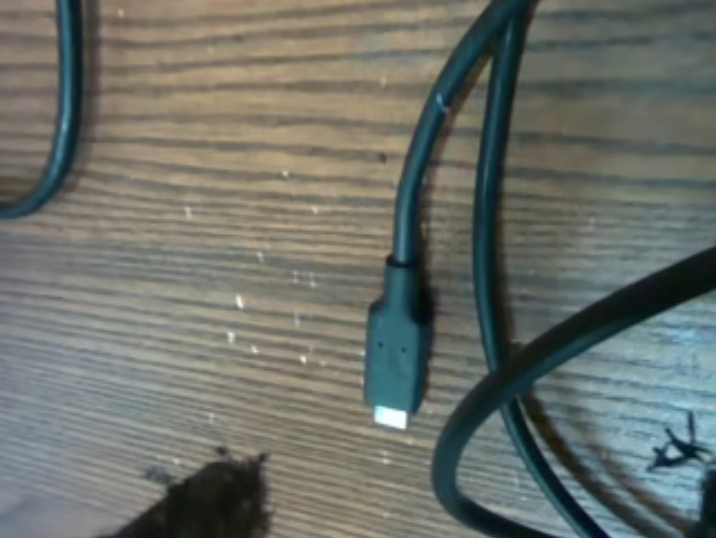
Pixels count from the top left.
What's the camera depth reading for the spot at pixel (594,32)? 10.7 centimetres.
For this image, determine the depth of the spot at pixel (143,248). 18.2 centimetres.
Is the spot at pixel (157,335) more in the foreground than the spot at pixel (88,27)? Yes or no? No.
